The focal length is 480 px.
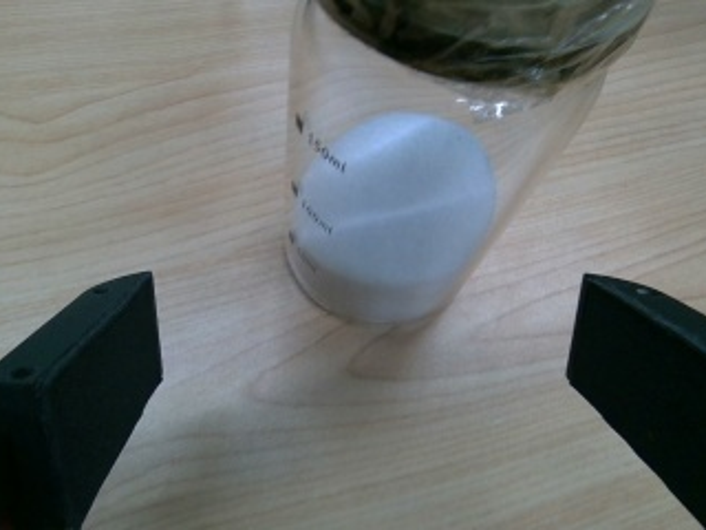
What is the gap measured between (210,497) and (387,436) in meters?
0.048

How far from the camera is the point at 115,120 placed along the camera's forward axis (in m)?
0.171

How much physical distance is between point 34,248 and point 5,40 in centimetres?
10.6

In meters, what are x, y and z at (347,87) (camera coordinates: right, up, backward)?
(-0.001, 0.030, -0.081)

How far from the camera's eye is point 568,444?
0.135 meters

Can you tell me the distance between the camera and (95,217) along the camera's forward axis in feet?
0.493

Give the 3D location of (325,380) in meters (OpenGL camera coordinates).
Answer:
(-0.008, -0.032, -0.134)

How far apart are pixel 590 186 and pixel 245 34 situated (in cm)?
15.4

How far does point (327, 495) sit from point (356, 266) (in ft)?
0.191

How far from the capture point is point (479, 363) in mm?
143

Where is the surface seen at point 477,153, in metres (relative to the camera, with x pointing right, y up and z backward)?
(0.021, 0.019, -0.084)

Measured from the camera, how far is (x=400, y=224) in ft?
0.327

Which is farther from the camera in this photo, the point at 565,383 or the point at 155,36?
the point at 155,36

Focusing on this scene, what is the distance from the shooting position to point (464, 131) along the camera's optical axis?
0.263 feet

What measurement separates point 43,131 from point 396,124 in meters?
0.148

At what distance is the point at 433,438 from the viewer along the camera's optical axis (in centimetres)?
13.0

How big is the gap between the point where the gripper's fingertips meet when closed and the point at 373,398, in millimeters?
36

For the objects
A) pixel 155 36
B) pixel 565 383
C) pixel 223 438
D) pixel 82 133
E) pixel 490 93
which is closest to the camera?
pixel 490 93

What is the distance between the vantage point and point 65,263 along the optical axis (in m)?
0.141

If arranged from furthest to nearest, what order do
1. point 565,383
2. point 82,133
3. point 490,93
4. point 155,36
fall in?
point 155,36 > point 82,133 > point 565,383 > point 490,93

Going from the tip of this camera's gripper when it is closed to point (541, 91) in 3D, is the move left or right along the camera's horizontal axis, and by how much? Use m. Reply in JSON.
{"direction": "right", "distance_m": 0.027}

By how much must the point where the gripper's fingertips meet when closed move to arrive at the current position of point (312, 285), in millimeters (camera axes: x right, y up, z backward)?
(-14, 1, -24)

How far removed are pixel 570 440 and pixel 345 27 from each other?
0.121 meters

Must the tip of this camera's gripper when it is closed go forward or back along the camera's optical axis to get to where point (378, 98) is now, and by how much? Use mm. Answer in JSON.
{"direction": "back", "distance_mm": 34}

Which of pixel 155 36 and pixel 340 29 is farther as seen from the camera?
pixel 155 36

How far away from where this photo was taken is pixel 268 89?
189mm

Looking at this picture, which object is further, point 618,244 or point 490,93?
point 618,244
